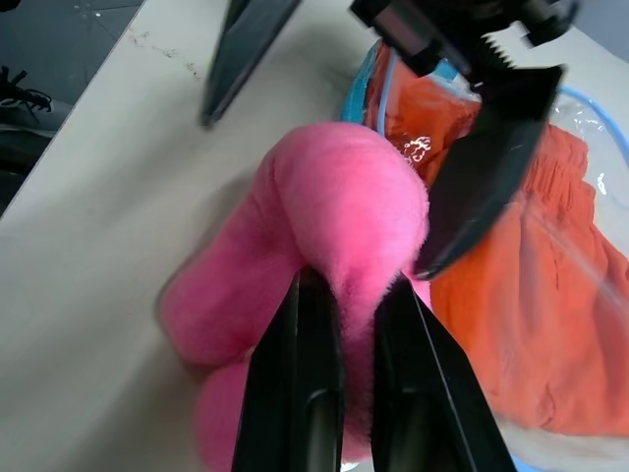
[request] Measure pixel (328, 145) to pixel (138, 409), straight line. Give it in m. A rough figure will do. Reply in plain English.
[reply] The Euclidean distance from pixel (328, 145) to pixel (138, 409) measures 0.11 meters.
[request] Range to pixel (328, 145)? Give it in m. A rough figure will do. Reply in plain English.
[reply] Measured from the camera, pixel (328, 145) is 0.08 meters away.
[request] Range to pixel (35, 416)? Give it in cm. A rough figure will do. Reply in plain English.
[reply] Pixel (35, 416) appears at a camera distance of 12 centimeters.
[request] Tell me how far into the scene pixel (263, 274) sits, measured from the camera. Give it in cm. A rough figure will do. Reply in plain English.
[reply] Looking through the camera, pixel (263, 274) is about 11 centimeters away.
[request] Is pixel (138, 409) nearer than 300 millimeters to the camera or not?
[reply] yep
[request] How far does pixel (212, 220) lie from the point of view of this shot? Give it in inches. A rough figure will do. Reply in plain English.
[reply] From the viewpoint of this photo, pixel (212, 220) is 7 inches away.
